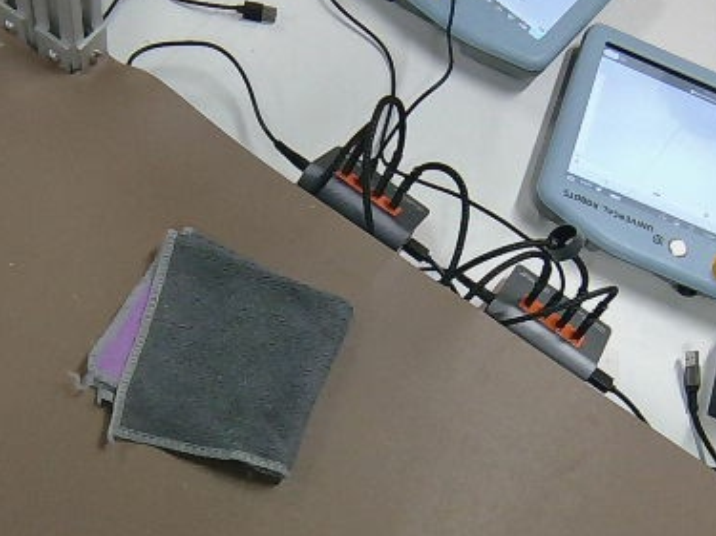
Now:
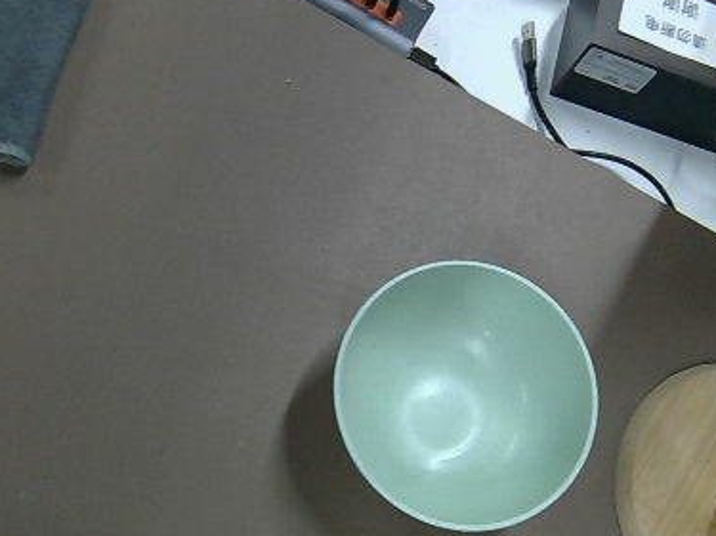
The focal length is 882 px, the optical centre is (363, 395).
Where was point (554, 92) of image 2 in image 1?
[712, 413]
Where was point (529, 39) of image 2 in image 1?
[693, 365]
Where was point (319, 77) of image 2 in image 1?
[536, 413]
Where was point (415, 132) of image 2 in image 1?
[617, 470]
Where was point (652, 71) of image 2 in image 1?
out of view
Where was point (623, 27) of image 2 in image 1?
out of view
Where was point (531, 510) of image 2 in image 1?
out of view
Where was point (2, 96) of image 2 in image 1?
[272, 416]
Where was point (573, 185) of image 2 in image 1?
out of view
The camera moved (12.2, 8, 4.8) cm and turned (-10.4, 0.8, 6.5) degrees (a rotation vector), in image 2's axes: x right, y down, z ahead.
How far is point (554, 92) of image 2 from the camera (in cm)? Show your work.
Same point in image 1: (712, 413)
Lens distortion: small
Without the rotation = (712, 413) rotated by (10.4, -0.8, -6.5) degrees = (694, 213)
Parallax in x = 694 - 554 = 140 px
Pixels from centre = 694 - 363 = 331 px
Depth = (focal length · move right - pixels from centre · move ahead) / parallax = (882 · 12.2 - 331 · 4.8) / 140 = (10760.4 - 1588.8) / 140 = 9171.6 / 140 = 65.5 cm
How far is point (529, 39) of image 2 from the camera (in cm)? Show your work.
Same point in image 1: (693, 365)
Lens distortion: small
Without the rotation = (693, 365) rotated by (10.4, -0.8, -6.5) degrees = (673, 165)
Parallax in x = 673 - 529 = 144 px
Pixels from centre = 673 - 363 = 310 px
Depth = (focal length · move right - pixels from centre · move ahead) / parallax = (882 · 12.2 - 310 · 4.8) / 144 = (10760.4 - 1488) / 144 = 9272.4 / 144 = 64.4 cm
